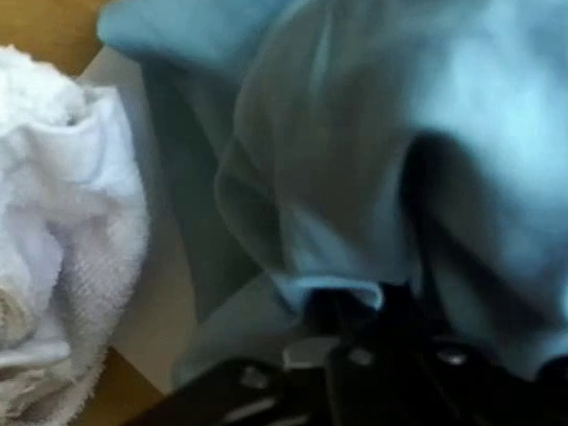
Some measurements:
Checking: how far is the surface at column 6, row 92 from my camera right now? 6.6 inches
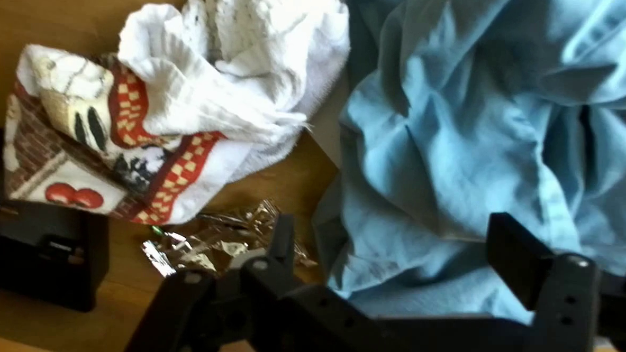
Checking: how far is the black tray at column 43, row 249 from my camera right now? 16.6 inches
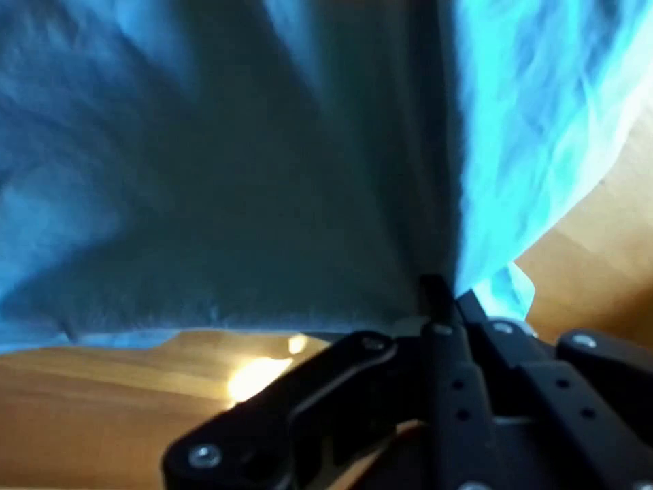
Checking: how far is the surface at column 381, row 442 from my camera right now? 4.7 inches
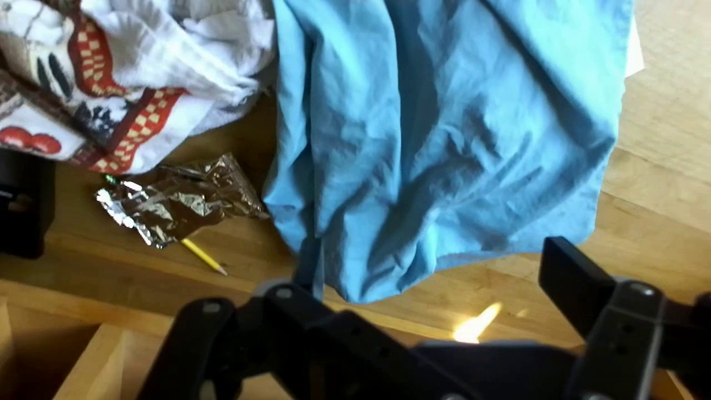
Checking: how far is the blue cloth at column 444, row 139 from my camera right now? 13.3 inches
